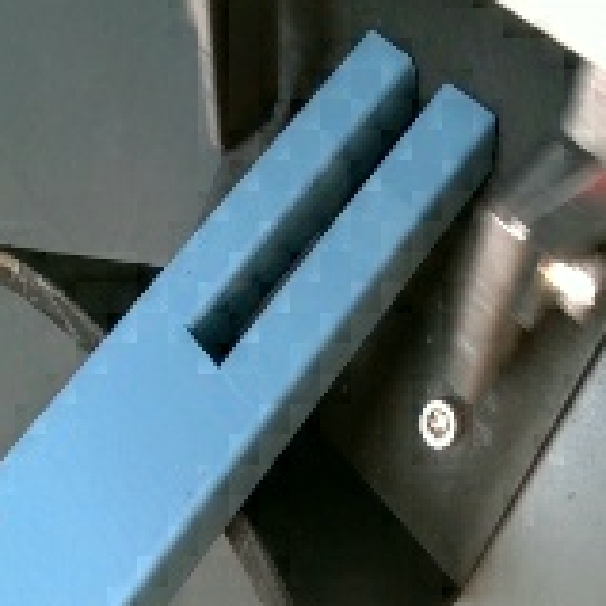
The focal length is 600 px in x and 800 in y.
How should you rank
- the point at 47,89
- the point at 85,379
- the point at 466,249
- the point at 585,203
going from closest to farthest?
1. the point at 585,203
2. the point at 85,379
3. the point at 466,249
4. the point at 47,89

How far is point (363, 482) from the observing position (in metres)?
0.167

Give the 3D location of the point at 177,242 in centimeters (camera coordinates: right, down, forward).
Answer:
(-4.6, -1.6, 22.0)

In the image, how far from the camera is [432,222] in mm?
137

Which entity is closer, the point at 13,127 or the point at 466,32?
the point at 466,32

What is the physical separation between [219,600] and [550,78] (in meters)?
0.160

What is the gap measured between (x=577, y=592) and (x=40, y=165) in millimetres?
241

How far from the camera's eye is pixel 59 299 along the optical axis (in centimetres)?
15.3

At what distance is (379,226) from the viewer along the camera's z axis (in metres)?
0.132

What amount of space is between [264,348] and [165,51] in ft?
0.440

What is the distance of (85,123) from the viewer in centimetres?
24.9

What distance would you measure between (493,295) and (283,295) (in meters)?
0.043

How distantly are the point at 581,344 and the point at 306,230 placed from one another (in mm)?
68

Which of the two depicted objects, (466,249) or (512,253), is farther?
(466,249)

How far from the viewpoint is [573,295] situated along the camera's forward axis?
110mm

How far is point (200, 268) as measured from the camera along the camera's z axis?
13.5 centimetres

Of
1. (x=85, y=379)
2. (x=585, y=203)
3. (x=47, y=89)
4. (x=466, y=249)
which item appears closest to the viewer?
(x=585, y=203)

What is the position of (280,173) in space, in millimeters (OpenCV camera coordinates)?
(-5, -23, 142)

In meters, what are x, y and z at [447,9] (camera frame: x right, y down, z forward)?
(0.035, -0.054, 0.148)

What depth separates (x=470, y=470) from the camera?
0.152 metres

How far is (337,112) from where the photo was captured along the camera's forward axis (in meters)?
0.148

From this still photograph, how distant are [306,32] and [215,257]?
2.87 inches
